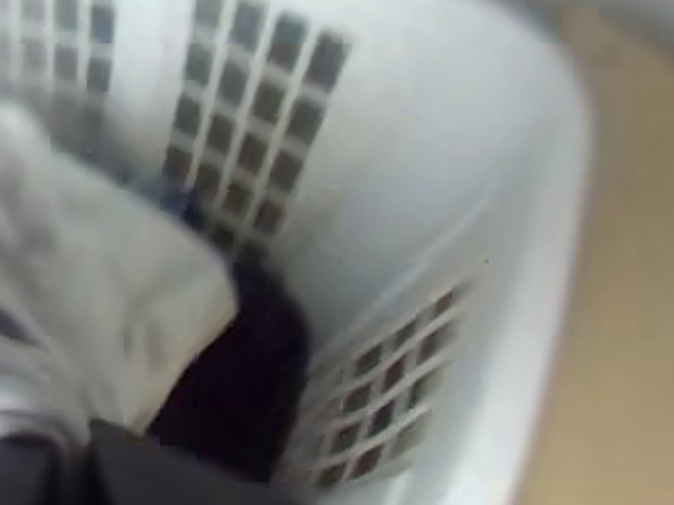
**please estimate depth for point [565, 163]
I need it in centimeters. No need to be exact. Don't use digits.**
thirty centimetres

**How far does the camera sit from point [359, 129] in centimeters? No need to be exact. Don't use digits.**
thirty-eight centimetres

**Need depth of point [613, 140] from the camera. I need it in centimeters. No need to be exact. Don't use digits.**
thirty-five centimetres

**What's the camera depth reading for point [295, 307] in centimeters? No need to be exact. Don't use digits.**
forty-seven centimetres

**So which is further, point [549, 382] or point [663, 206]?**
point [663, 206]

